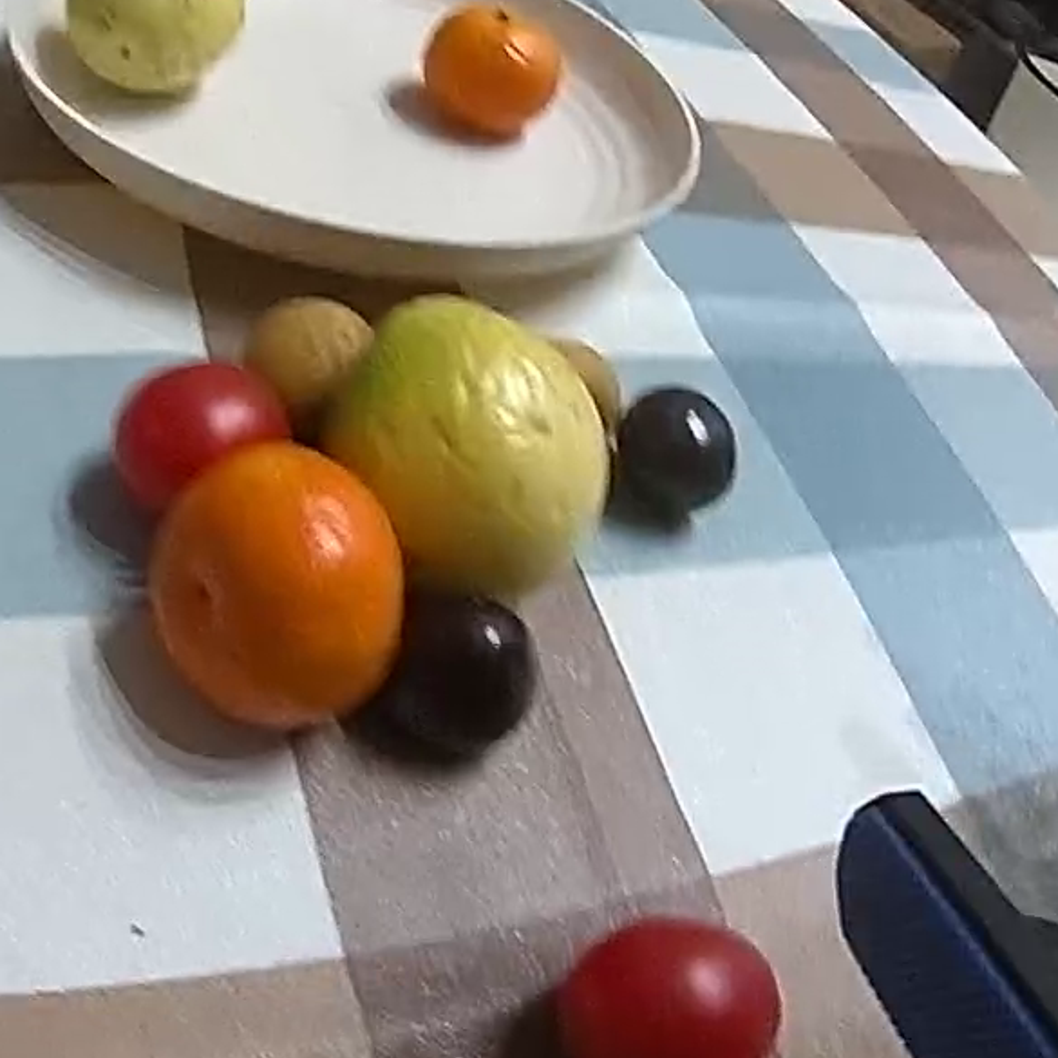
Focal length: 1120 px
> Could you say which is larger in real life, the red tomato seen at (671, 1013) or the small orange seen at (279, 572)?
the small orange
> Is the red tomato seen at (671, 1013) sitting left or right of the large yellow-green fruit seen at (480, 442) in the photo?
right
> left or right: which way should the small orange seen at (279, 572) move to be centred horizontally in the shot?
right
> From the large yellow-green fruit seen at (480, 442), is the red tomato seen at (671, 1013) down or up in the frame?
down
> In this photo, which way must the red tomato seen at (671, 1013) travel vertically to reach the small orange seen at (279, 572): up or down?
up
